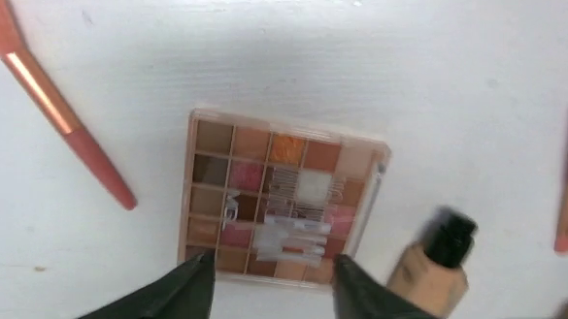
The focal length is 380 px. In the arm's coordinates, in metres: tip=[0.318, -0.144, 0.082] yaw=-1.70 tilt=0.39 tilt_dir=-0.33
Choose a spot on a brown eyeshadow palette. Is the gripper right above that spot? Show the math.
Brown eyeshadow palette: pixel (279, 197)
Spot straight below the gripper: (267, 187)
Gap right in the image ~ 0.007 m
Gap up in the image ~ -0.006 m
Image right, in the arm's axes = (cos(yaw), sin(yaw)) = (cos(-1.70), sin(-1.70)) = (-0.129, -0.992)
Image up, in the arm's axes = (-sin(yaw), cos(yaw)) = (0.992, -0.129)
Move = gap right * image right + gap up * image up = 0.007 * (-0.129, -0.992) + (-0.006) * (0.992, -0.129) = (-0.007, -0.006) m
Target = tip + move = (0.318, -0.144) + (-0.007, -0.006) = (0.311, -0.150) m
Distance to move = sqrt((-0.007)**2 + (-0.006)**2) = 0.009 m
Lined up (within 0.02 m)? 0.009 < 0.02, so yes
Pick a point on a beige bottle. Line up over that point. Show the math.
Beige bottle: pixel (427, 276)
Spot straight below the gripper: (267, 187)
Gap right in the image ~ 0.091 m
Gap up in the image ~ -0.050 m
Image right, in the arm's axes = (cos(yaw), sin(yaw)) = (cos(-1.70), sin(-1.70)) = (-0.129, -0.992)
Image up, in the arm's axes = (-sin(yaw), cos(yaw)) = (0.992, -0.129)
Move = gap right * image right + gap up * image up = 0.091 * (-0.129, -0.992) + (-0.050) * (0.992, -0.129) = (-0.061, -0.084) m
Target = tip + move = (0.318, -0.144) + (-0.061, -0.084) = (0.257, -0.228) m
Distance to move = sqrt((-0.061)**2 + (-0.084)**2) = 0.104 m
Already lined up (within 0.02 m)? 0.104 >= 0.02, so no
